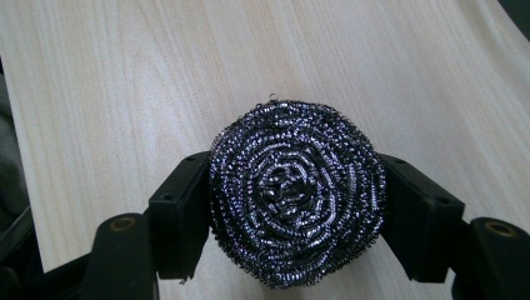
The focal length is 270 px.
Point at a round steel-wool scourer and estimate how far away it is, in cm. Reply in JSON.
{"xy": [299, 183], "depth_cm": 6.8}
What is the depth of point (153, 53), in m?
0.13
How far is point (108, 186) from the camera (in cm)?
12.5
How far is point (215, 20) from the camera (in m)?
0.13
